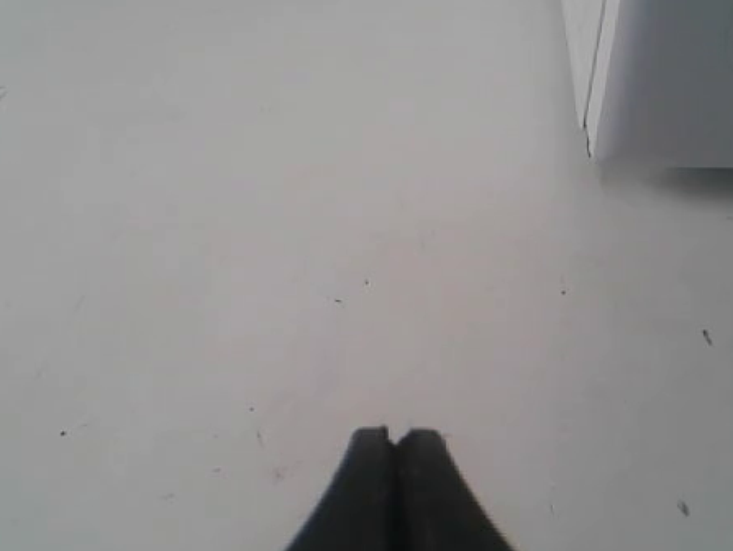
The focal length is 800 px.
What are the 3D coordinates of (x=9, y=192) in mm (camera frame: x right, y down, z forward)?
(-160, -37, 367)

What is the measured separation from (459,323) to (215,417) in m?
0.092

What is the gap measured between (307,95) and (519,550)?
0.271 m

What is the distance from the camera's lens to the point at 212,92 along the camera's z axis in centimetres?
42.9

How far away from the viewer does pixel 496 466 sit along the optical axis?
0.246m

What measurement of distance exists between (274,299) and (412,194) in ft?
0.278

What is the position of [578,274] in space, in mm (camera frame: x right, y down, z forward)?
(82, 0, 309)

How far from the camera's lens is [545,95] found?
41.2 centimetres

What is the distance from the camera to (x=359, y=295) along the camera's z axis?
12.07 inches

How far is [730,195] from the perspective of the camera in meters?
0.340

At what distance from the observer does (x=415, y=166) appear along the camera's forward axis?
37.0cm

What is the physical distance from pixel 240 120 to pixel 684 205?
21.4cm

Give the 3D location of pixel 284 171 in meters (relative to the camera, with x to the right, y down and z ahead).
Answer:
(-0.038, -0.048, 0.372)

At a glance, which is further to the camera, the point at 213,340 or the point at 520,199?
the point at 520,199

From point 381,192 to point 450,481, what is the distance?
0.873 feet

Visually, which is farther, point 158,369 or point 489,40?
point 489,40

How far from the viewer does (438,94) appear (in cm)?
41.8

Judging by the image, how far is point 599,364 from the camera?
275 millimetres

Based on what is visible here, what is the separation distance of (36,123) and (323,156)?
149 millimetres

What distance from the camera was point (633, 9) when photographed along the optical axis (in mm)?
276

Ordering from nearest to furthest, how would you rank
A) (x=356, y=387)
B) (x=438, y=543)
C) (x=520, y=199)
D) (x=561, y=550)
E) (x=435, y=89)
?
(x=438, y=543)
(x=561, y=550)
(x=356, y=387)
(x=520, y=199)
(x=435, y=89)

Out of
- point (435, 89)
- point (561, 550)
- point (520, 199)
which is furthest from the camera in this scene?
point (435, 89)

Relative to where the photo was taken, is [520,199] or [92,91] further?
[92,91]
